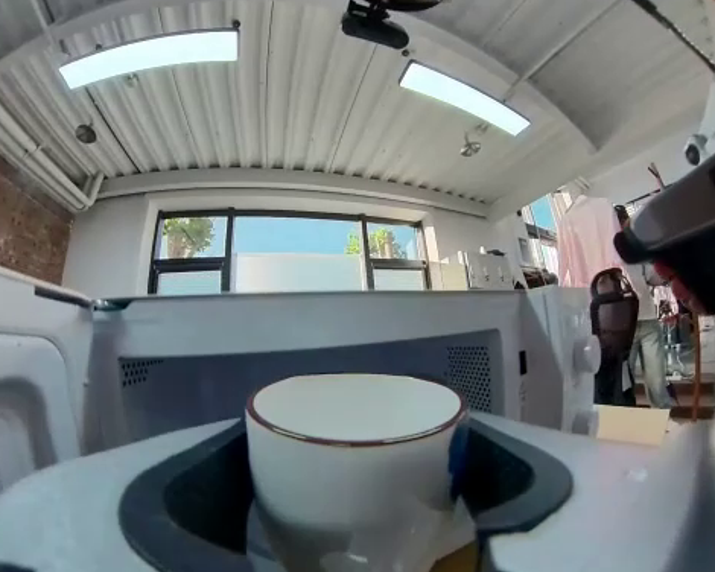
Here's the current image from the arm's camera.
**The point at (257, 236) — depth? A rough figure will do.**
270cm

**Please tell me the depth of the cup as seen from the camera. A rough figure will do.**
6cm

